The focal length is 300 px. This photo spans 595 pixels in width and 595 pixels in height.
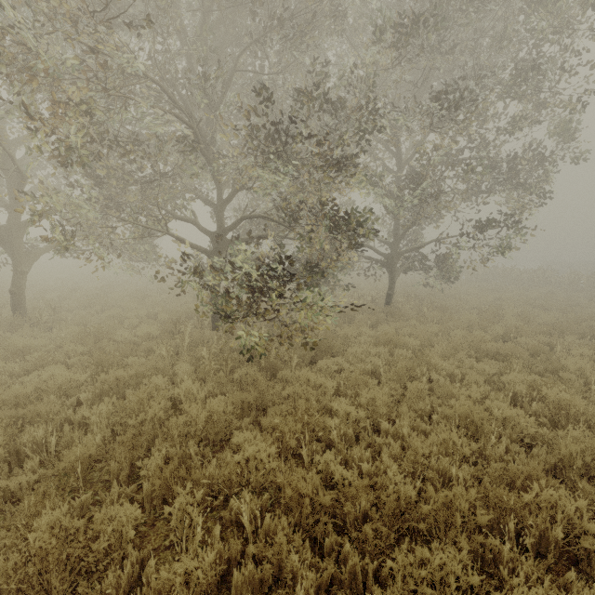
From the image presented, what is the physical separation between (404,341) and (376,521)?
5.81m

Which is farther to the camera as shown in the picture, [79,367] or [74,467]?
[79,367]

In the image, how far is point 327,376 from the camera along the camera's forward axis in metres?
6.44

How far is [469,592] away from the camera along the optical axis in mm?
2590

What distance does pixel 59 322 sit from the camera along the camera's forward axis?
383 inches

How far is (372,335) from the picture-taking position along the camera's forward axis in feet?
31.9

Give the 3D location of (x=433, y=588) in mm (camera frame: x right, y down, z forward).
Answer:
(1212, 2595, 2648)

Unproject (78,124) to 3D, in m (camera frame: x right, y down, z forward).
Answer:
(-3.63, -2.87, 4.93)

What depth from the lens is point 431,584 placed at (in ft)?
8.90

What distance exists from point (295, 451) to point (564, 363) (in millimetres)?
7373

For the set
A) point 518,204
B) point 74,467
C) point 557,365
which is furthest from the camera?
point 518,204

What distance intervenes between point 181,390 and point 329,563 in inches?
143

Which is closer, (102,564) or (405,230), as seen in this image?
(102,564)

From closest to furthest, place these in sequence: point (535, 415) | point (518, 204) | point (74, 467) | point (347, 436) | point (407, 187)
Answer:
1. point (74, 467)
2. point (347, 436)
3. point (535, 415)
4. point (407, 187)
5. point (518, 204)

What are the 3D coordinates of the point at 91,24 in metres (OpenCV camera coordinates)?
(-2.96, -3.93, 4.28)

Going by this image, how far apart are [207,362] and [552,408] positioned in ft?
22.1

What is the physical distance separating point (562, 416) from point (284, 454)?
16.1 feet

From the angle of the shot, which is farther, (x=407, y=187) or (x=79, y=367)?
(x=407, y=187)

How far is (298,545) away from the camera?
9.60 feet

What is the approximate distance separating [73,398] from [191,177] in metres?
5.31

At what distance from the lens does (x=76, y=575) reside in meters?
2.64

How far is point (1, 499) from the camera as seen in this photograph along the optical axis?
139 inches

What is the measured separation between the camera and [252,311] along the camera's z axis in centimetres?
621
